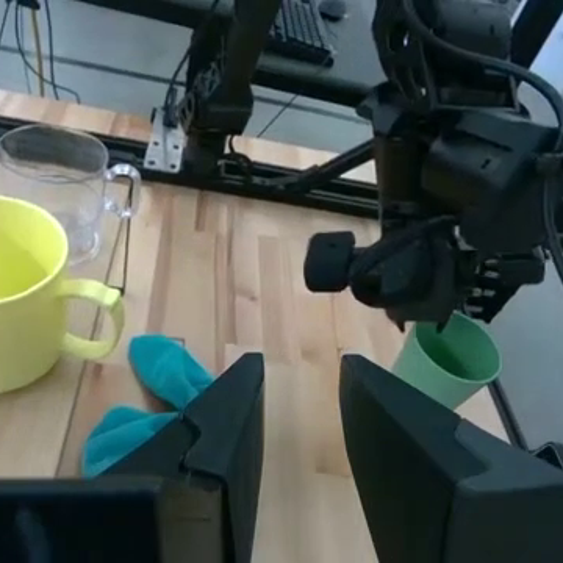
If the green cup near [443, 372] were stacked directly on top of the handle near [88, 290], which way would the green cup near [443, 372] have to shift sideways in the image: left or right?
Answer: left
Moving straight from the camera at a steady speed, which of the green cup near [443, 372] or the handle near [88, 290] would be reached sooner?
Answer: the handle
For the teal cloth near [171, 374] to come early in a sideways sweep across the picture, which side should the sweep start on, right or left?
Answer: left
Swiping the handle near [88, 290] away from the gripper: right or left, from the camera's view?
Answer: left
